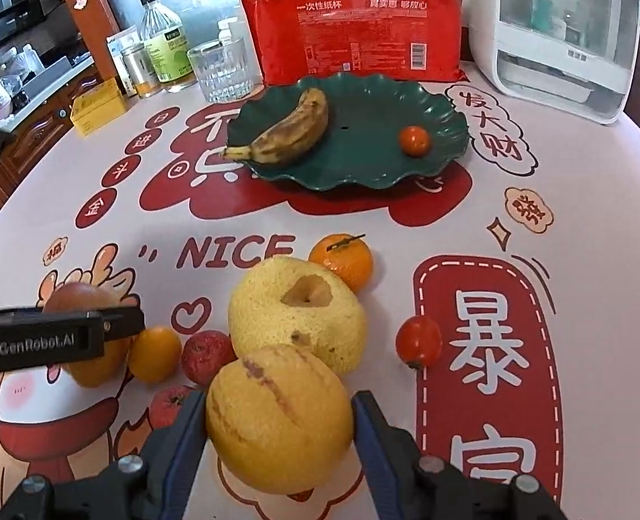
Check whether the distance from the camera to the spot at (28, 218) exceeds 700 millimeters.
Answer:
nope
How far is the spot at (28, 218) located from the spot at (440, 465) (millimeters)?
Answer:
529 millimeters
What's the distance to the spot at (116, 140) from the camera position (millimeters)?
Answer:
429 millimeters
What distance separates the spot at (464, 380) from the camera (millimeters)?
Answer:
174 millimeters
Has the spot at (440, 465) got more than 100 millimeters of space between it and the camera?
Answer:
nope
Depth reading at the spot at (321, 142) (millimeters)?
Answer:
320 millimeters
